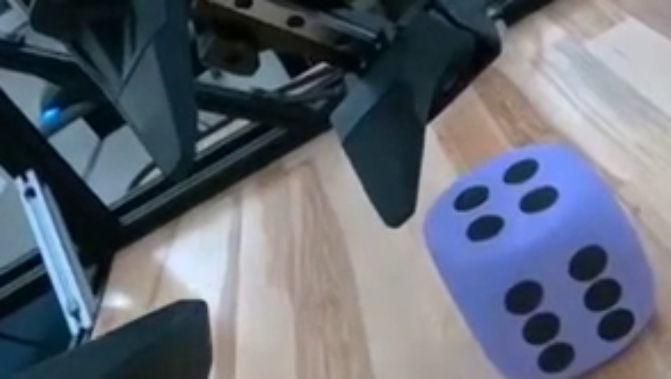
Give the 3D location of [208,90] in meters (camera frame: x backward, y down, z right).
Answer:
(-0.669, -0.087, -0.109)

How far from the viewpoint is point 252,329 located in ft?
1.629

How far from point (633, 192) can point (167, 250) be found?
16.65 inches

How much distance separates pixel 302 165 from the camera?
0.666 m

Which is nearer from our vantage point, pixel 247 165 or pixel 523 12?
pixel 523 12

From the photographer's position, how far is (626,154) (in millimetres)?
426

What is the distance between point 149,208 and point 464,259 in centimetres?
48.0

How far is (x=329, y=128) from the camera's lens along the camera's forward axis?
0.694 meters

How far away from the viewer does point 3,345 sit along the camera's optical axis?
72.1 centimetres

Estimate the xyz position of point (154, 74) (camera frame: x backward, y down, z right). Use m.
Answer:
(-0.202, -0.030, -0.047)

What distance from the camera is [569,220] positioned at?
0.286m

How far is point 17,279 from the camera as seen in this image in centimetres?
77.1

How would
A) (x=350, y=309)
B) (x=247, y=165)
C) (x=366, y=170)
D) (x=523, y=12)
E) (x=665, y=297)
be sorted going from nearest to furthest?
(x=366, y=170) < (x=665, y=297) < (x=350, y=309) < (x=523, y=12) < (x=247, y=165)

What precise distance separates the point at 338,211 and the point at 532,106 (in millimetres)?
163

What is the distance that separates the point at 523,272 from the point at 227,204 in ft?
1.419

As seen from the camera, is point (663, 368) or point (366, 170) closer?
point (366, 170)

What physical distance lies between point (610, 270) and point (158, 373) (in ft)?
0.784

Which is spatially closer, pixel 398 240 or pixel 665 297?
pixel 665 297

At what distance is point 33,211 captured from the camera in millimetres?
676

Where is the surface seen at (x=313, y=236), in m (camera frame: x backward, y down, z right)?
(-0.551, 0.035, -0.014)

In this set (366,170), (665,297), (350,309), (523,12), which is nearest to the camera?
(366,170)

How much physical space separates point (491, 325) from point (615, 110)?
0.758 ft

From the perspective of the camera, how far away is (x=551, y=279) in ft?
0.946
